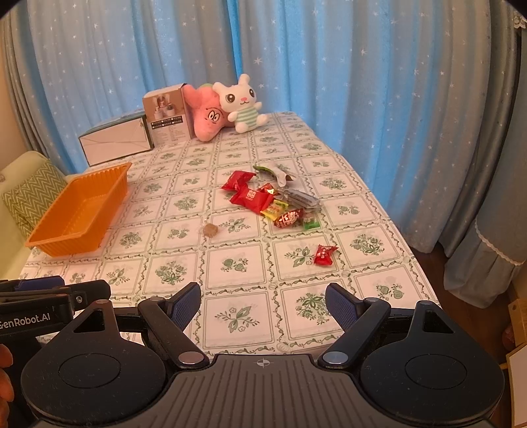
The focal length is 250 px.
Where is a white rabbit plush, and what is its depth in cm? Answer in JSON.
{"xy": [236, 98], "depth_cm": 67.8}
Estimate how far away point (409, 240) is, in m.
1.277
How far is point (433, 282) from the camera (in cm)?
110.6
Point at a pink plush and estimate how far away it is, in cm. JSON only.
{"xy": [209, 116], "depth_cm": 72.1}
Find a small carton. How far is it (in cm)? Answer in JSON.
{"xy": [169, 119], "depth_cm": 70.9}
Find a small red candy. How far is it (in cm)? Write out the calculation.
Pixel: (322, 257)
Endpoints: (321, 264), (328, 245)
Apparent size = sqrt((328 - 321)^2 + (264 - 245)^2) = 20 px
Actual size: about 2.9 cm
Depth = focal length * actual size / apparent size = 250 * 2.9 / 20 = 36.2 cm
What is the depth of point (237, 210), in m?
0.458
